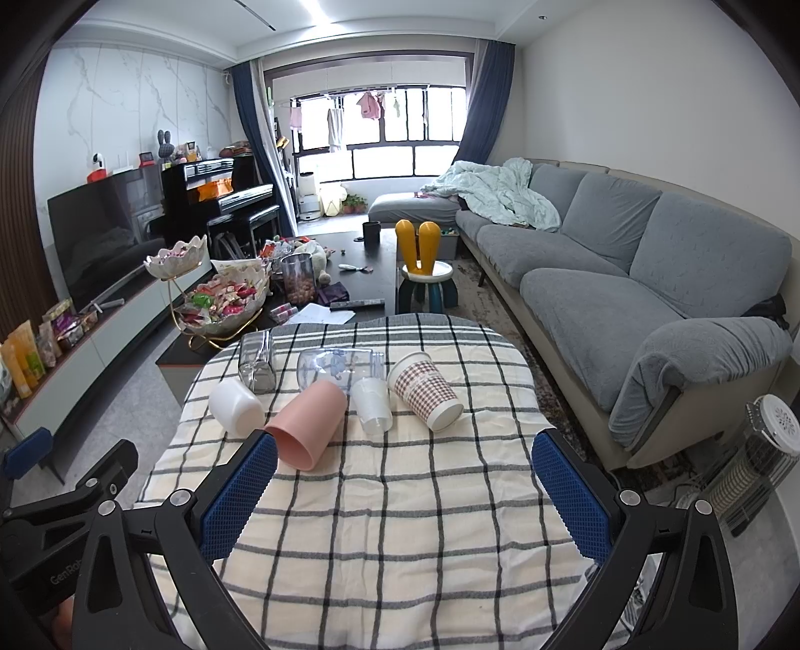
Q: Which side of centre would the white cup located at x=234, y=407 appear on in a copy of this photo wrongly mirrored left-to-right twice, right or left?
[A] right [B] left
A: [B] left
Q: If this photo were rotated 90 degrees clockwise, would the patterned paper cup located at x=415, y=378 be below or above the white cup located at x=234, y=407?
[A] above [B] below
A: [B] below
